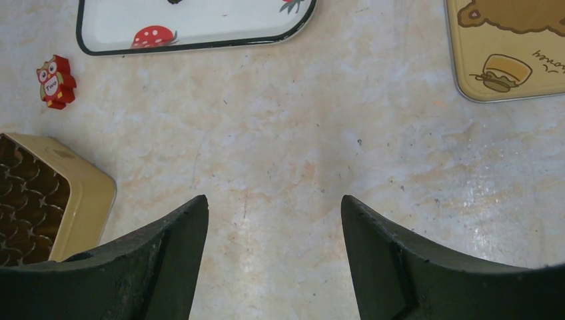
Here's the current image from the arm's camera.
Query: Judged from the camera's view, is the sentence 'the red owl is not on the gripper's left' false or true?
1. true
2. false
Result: 2
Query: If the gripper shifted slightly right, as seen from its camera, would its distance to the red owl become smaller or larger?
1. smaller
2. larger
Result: 2
